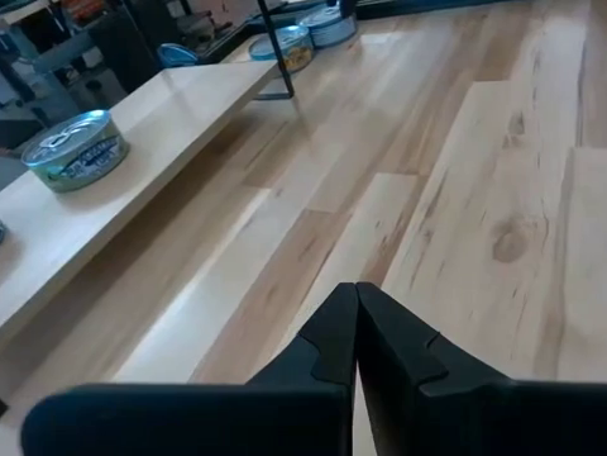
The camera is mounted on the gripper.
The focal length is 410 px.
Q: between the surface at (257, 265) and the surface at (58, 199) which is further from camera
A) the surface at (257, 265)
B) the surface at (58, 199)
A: B
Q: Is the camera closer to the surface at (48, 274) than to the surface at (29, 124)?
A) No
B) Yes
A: B
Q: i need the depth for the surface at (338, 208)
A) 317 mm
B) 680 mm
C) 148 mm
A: A
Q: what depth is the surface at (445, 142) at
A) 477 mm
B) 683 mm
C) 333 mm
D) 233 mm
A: C
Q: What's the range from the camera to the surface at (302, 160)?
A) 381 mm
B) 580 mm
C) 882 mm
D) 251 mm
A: A
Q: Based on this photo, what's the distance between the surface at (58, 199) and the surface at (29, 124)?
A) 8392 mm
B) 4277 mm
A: B
